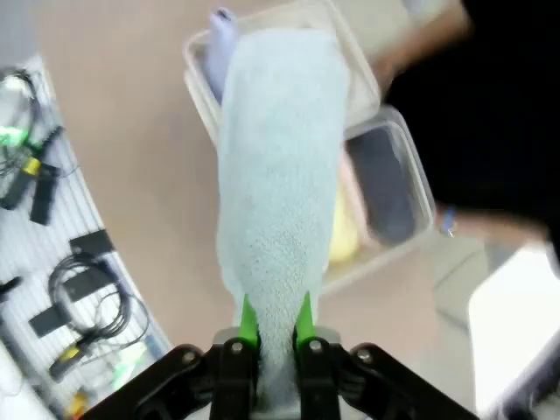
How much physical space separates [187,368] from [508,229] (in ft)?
2.13

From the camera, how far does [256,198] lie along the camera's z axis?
14.2 cm

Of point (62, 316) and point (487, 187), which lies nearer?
point (487, 187)

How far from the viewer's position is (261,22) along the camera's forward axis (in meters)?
0.46

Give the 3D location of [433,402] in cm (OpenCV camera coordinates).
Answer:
(4.4, 5.3, 7.3)

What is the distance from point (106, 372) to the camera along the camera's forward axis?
2.237 ft

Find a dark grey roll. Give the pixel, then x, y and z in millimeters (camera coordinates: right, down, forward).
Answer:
[386, 192], at (175, -41, 506)

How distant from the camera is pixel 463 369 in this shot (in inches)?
38.86

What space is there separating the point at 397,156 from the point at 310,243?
1.400ft

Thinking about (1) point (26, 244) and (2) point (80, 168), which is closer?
(2) point (80, 168)

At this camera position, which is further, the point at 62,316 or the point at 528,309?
the point at 528,309

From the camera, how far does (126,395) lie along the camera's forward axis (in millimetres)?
77

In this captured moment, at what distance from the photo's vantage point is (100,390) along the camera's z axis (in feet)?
2.22

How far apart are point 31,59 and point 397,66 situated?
0.94 meters

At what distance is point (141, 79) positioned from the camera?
53.0 cm

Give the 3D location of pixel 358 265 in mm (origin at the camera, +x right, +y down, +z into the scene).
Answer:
(132, 83, 526)

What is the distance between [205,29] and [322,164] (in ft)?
1.80

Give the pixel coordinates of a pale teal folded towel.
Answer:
(280, 192)

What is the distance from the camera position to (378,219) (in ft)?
1.73
